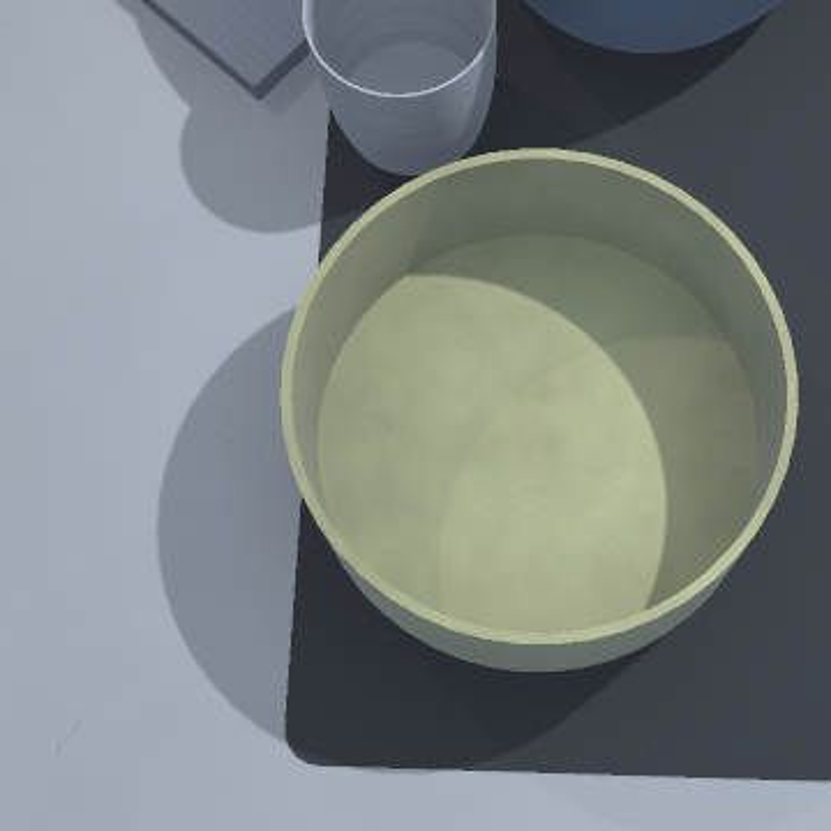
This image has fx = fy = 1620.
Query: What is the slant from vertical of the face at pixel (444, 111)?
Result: 1°
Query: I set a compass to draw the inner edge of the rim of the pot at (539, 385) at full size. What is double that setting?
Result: 14.8 cm
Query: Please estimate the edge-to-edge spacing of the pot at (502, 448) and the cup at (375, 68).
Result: 2.3 cm
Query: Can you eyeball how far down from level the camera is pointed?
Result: 74°
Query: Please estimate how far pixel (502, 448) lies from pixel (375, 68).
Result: 14.9 cm
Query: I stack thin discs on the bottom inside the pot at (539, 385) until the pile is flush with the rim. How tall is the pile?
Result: 6.1 cm
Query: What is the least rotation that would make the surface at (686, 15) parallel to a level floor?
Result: 80°
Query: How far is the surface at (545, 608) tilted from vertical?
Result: 90°
